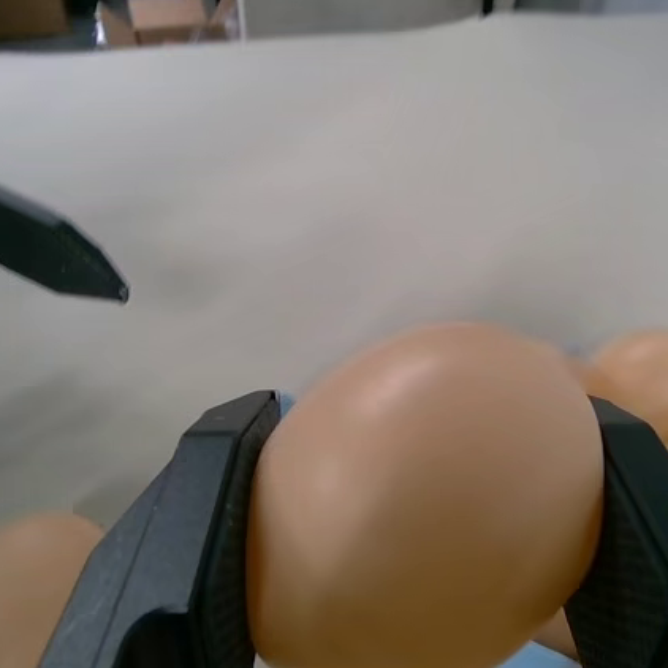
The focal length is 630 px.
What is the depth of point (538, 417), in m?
0.07
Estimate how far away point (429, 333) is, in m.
0.08
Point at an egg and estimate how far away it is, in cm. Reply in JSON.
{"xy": [428, 494], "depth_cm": 6.4}
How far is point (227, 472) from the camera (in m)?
0.07
